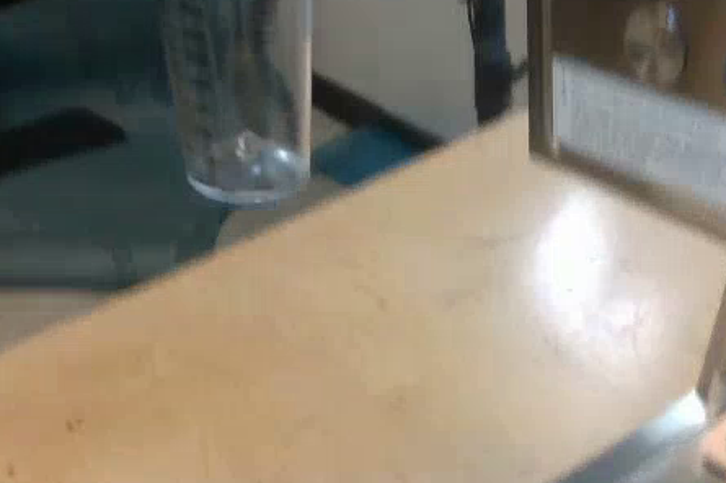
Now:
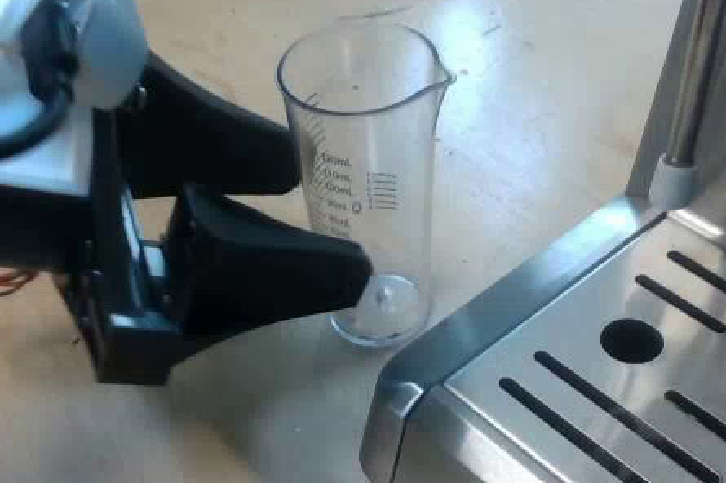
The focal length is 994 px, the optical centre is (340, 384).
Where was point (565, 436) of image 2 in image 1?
out of view
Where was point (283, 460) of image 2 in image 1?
out of view
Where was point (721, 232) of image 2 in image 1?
out of view
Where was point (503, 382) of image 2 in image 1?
out of view
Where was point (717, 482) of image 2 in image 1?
out of view
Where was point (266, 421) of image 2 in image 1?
out of view
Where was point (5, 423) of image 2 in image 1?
out of view
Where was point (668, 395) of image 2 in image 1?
out of view
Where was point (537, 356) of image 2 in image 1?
out of view
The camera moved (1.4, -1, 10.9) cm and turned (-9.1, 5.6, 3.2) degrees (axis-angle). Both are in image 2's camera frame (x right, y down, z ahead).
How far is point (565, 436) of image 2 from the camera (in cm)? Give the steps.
Same point in image 1: out of view, so can't triangulate
Depth by eye ≈ 29.2 cm
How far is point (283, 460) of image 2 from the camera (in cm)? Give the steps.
Same point in image 1: out of view, so can't triangulate
Depth by eye ≈ 36.3 cm
